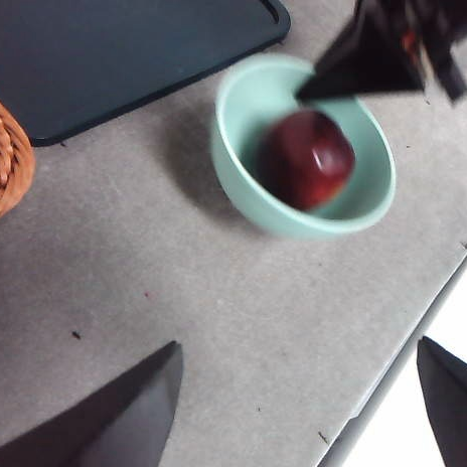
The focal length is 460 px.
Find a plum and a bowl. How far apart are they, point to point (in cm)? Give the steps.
Plum: pixel (309, 159), depth ≈ 28.6 cm
Bowl: pixel (305, 220), depth ≈ 27.0 cm
Gap in the image plane ≈ 3.9 cm
Depth gap = 28.6 - 27.0 = 1.6 cm
Total distance = √(gap in the image plane² + depth gap²) = √(3.9² + 1.6²) = 4.2 cm
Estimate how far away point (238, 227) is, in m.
0.321
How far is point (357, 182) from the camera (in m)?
0.334
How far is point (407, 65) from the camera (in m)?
0.273
